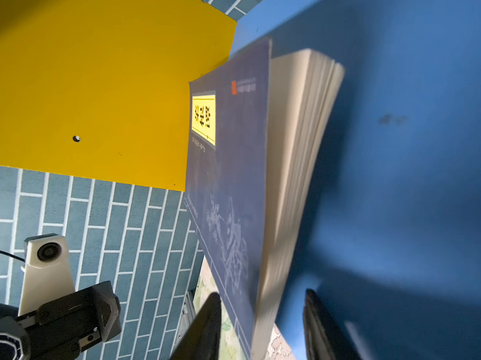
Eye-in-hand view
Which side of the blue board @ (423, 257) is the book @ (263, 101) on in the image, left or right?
left
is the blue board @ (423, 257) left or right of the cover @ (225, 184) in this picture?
right
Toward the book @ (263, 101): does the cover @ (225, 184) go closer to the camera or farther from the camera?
closer
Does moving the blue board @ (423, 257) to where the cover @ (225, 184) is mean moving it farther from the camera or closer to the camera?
farther
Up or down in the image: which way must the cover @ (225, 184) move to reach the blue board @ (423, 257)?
down
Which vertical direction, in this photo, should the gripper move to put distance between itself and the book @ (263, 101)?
down
